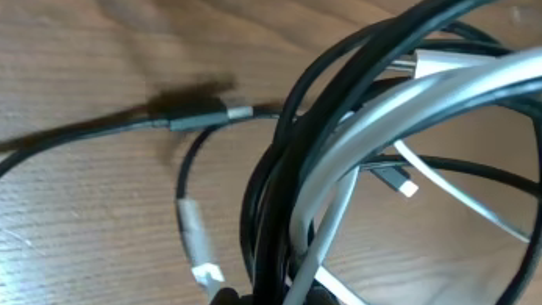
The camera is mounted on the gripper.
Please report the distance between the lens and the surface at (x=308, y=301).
Estimated at 86 millimetres.
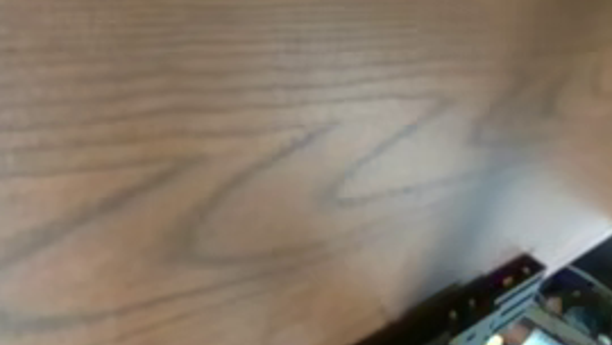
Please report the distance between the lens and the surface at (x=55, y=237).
Estimated at 265 millimetres.
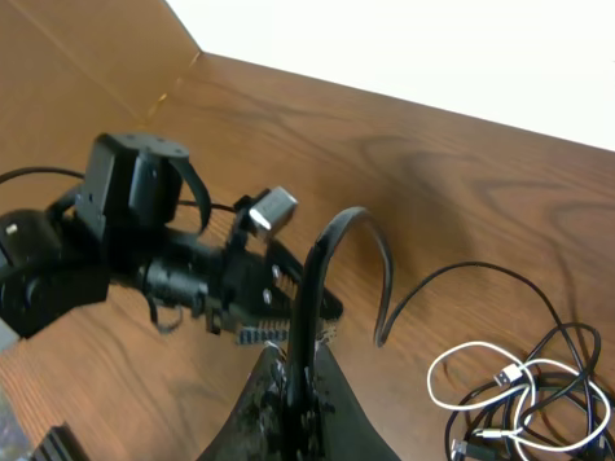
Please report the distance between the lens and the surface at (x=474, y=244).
Estimated at 540 millimetres.
